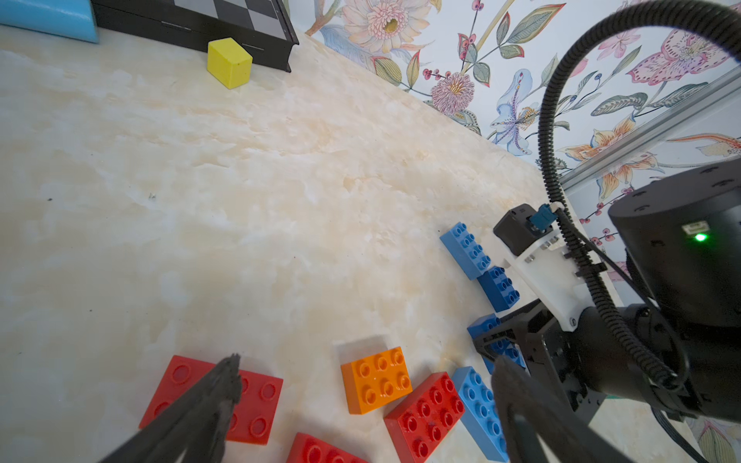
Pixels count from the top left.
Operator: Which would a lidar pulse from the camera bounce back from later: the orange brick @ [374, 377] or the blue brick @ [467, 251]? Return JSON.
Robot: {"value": "the blue brick"}
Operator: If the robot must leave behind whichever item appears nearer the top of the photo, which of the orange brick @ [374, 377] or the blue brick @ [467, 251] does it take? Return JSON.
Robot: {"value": "the orange brick"}
